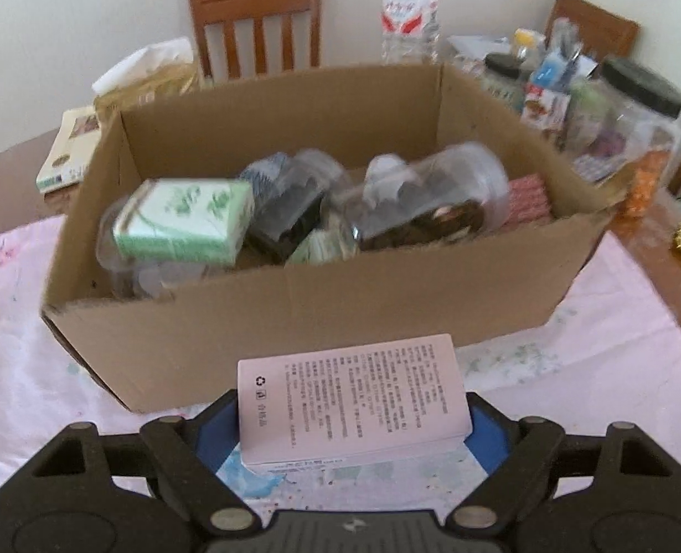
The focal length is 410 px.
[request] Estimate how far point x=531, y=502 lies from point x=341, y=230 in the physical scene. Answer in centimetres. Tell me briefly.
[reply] Looks like 14.8 cm.
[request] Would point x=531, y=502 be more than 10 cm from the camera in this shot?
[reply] No
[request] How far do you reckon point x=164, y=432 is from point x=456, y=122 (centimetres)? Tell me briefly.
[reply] About 33.6 cm apart.
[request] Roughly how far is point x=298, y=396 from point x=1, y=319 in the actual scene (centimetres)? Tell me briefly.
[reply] Looks like 31.5 cm.
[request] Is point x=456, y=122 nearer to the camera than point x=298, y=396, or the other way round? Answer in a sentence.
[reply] Point x=298, y=396 is closer to the camera.
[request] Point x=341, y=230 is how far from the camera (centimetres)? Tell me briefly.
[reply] 19.1 cm from the camera.
